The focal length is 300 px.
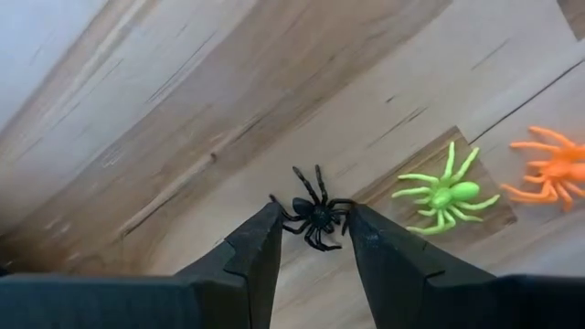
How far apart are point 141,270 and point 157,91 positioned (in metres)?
0.075

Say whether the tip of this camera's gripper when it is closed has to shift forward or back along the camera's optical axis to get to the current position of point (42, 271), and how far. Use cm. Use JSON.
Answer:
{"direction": "forward", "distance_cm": 1.8}

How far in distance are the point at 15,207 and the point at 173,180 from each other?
70mm

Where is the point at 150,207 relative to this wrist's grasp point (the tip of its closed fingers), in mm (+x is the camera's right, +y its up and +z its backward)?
(-65, 3, -2)

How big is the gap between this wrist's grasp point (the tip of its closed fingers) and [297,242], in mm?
13

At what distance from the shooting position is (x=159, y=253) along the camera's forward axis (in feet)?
0.389

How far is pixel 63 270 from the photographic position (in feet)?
0.414

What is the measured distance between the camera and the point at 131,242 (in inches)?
4.65

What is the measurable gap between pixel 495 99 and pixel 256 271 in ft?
0.277

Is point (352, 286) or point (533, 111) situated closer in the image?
point (533, 111)

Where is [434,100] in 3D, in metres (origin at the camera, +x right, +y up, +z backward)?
(0.043, 0.020, -0.090)

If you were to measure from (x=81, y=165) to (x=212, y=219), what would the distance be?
5.2cm

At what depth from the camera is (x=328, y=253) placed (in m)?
0.111

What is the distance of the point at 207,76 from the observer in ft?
0.307

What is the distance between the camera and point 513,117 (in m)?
0.089

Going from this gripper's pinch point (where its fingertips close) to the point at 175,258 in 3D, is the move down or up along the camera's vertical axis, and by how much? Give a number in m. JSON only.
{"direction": "down", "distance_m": 0.018}

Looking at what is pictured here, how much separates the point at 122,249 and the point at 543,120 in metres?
0.156

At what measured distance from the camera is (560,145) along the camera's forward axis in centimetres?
9.0

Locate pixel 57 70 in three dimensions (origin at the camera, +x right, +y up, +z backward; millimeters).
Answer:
(-79, 32, -98)

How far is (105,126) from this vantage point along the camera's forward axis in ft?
0.336

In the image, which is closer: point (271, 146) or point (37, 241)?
point (271, 146)

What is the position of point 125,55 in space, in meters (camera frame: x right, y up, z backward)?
(-0.054, 0.036, -0.094)

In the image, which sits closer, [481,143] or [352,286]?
[481,143]

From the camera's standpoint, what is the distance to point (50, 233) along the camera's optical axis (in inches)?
4.74

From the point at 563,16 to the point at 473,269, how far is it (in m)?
0.073
